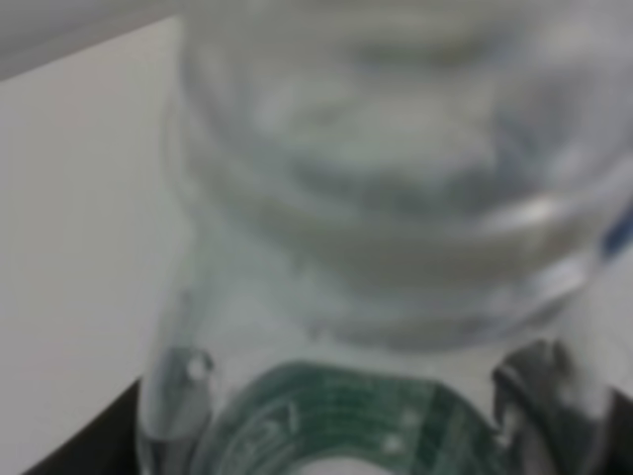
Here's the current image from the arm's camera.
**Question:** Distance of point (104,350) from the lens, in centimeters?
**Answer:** Approximately 16.3 cm.

